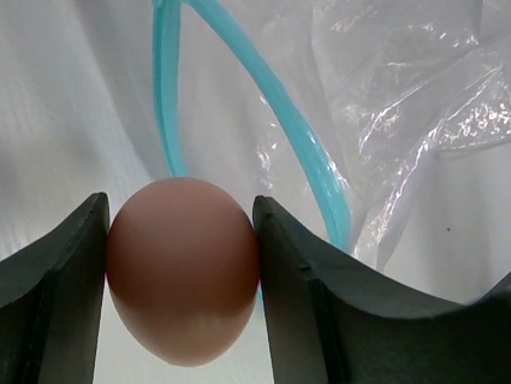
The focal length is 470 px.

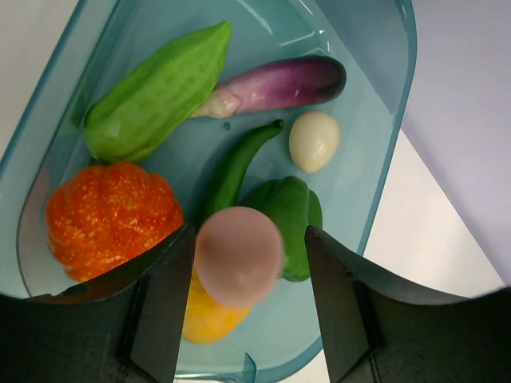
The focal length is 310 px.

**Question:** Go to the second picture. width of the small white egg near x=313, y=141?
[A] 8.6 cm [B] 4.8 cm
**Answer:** [B]

